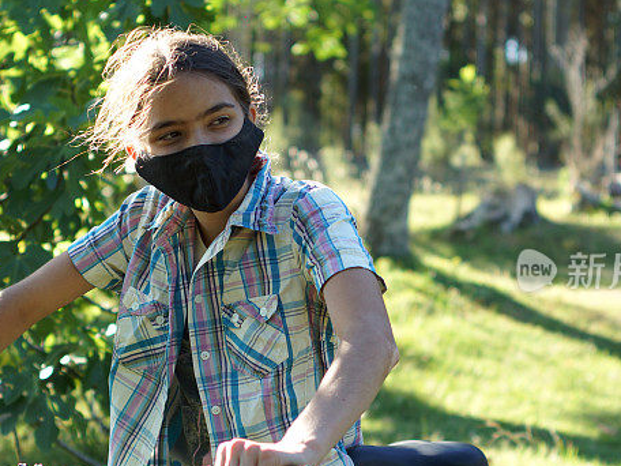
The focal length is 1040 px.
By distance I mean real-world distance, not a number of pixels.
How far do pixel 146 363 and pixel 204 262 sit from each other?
0.29 meters

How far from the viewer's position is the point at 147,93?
86.0 inches

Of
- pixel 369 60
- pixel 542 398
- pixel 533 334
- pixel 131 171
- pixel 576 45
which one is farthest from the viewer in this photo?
pixel 369 60

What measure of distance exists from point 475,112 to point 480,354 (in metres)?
7.93

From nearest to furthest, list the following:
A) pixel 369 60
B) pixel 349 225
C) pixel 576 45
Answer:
pixel 349 225 → pixel 576 45 → pixel 369 60

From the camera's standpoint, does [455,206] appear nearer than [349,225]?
No

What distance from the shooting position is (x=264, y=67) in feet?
98.6

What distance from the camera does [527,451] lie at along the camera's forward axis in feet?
18.9

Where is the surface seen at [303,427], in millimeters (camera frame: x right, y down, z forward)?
(-13, 344, 1844)

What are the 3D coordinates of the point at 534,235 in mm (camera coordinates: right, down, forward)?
(2696, 27, 12696)

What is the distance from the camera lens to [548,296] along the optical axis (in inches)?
417

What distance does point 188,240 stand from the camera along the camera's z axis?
242 centimetres

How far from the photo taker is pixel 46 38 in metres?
3.57

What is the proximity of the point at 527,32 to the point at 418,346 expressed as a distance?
2966 cm

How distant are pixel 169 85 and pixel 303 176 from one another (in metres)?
12.3

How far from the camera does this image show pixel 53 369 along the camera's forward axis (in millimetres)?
3537

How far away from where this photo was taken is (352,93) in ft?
89.8

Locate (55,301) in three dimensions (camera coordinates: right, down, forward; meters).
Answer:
(-0.62, 0.17, 2.50)

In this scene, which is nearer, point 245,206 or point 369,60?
point 245,206

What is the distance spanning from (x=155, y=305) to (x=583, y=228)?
36.3 feet

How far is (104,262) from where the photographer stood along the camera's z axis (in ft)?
8.24

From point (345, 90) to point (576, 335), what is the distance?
84.8 ft

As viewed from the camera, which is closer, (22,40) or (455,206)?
(22,40)
